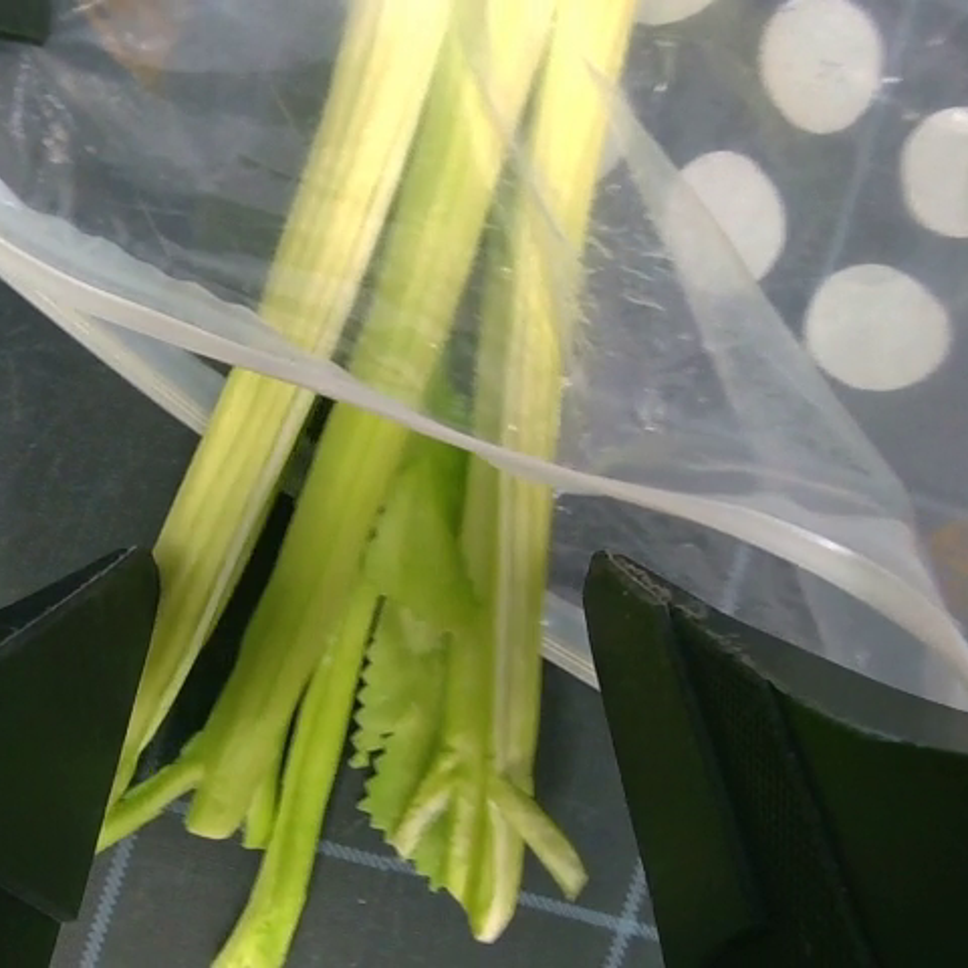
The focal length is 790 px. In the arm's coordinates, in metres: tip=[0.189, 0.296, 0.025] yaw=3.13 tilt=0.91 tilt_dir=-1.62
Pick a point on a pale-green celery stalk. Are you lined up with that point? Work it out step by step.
Pale-green celery stalk: pixel (390, 49)
Spot straight below the gripper: (367, 576)
Gap right in the picture ≈ 0.004 m
Gap up in the picture ≈ 0.096 m
Picture right, in the arm's axes = (cos(yaw), sin(yaw)) = (cos(3.13), sin(3.13)) = (-1.000, 0.012)
Picture up, in the arm's axes = (-sin(yaw), cos(yaw)) = (-0.012, -1.000)
Move = gap right × picture right + gap up × picture up = 0.004 × (-1.000, 0.012) + 0.096 × (-0.012, -1.000) = (-0.005, -0.096) m
New position = tip + move = (0.189, 0.296) + (-0.005, -0.096) = (0.184, 0.200) m
Distance to move = √((-0.005)² + (-0.096)²) = 0.096 m
Lined up (within 0.02 m)? 0.096 ≥ 0.02, so no
